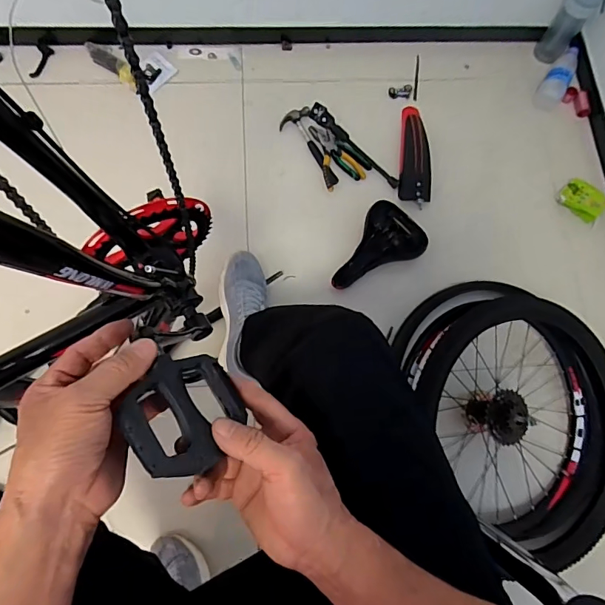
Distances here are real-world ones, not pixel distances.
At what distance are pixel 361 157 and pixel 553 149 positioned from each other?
474 mm

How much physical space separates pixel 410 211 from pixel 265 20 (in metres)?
0.617

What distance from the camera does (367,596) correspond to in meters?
0.303

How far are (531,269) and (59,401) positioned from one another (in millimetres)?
1092

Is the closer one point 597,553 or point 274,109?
point 597,553

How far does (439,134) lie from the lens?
110.8 cm

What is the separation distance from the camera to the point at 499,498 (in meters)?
0.861

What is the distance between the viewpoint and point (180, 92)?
1102 mm

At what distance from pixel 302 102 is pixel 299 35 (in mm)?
209

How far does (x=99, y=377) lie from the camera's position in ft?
0.976

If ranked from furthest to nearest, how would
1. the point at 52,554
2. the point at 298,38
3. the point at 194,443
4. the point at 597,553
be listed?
the point at 298,38 > the point at 597,553 > the point at 194,443 > the point at 52,554

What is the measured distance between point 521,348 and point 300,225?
0.554 meters

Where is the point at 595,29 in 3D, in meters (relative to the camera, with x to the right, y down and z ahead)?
(0.697, -0.650, 1.033)

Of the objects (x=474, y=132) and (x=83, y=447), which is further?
(x=474, y=132)

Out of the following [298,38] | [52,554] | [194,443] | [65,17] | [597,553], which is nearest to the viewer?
[52,554]

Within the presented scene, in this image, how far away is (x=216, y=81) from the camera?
1.122 m

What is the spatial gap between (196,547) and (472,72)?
1.304 meters

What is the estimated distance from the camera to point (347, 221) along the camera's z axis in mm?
1036

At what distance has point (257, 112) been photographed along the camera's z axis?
1.101m

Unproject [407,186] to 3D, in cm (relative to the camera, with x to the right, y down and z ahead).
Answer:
(24.8, -27.5, 102.8)

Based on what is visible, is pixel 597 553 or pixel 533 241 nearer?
pixel 597 553

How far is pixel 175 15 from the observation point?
3.502 feet

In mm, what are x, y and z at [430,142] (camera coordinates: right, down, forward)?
(316, -396, 1071)
